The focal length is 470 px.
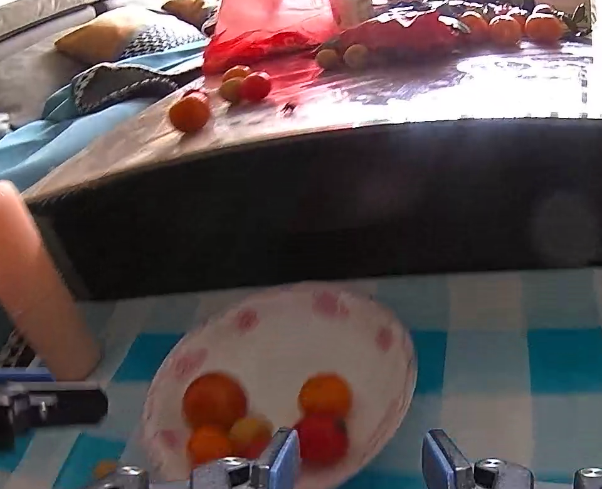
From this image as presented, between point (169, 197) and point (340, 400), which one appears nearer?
point (340, 400)

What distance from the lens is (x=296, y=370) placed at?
32.0 centimetres

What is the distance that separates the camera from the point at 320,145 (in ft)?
1.014

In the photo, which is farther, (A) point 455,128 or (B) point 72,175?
(B) point 72,175

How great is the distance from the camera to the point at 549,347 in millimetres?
276

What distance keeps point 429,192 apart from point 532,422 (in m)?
0.168

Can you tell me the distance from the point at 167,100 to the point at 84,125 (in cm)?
12.5

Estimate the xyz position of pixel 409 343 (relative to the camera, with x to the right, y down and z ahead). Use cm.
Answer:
(6.6, 5.9, 27.4)

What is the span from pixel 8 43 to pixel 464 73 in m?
1.394

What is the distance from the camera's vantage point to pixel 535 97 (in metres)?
0.282

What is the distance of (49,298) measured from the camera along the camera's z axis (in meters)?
0.353

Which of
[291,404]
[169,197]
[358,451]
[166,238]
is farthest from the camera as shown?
[166,238]

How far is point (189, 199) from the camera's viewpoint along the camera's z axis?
0.370 meters

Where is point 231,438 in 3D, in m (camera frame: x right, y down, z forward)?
(-0.044, 0.113, 0.258)

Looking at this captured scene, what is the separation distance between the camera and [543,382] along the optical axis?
256 millimetres

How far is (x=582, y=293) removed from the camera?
11.80 inches

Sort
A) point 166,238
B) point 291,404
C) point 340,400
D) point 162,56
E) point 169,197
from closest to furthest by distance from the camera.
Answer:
1. point 340,400
2. point 291,404
3. point 169,197
4. point 166,238
5. point 162,56

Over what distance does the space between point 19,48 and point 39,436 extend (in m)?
1.329

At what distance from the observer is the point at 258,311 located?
0.360 m

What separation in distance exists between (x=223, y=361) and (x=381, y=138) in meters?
0.196

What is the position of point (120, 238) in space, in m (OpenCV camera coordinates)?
(-0.171, -0.011, 0.422)

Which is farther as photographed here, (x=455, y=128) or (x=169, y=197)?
(x=169, y=197)

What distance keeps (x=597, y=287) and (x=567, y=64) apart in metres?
0.220
